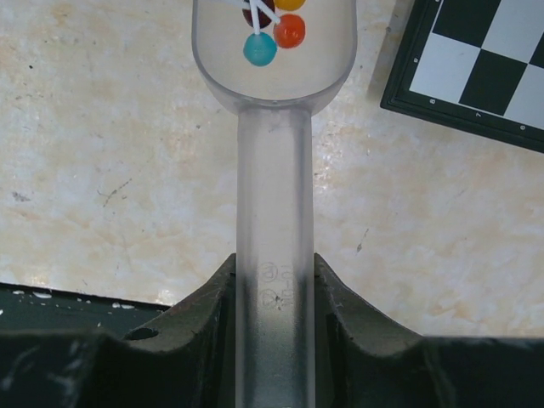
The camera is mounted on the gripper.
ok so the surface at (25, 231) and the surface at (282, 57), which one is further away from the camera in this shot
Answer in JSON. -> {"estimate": "surface at (25, 231)"}
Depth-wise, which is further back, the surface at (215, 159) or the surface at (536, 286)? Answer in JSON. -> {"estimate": "surface at (536, 286)"}
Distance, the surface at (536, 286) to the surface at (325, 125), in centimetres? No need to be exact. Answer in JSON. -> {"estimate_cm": 25}
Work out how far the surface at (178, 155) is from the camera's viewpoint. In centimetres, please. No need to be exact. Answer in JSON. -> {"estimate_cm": 27}
